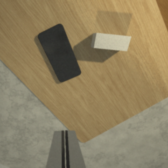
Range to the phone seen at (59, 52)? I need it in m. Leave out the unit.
0.326

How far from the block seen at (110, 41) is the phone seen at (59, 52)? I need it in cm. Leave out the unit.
13.9

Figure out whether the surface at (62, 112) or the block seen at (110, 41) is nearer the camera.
block seen at (110, 41)

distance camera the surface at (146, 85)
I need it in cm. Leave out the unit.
43.0

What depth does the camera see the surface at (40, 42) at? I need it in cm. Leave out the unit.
31.2

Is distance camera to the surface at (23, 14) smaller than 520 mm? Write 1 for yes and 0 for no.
1

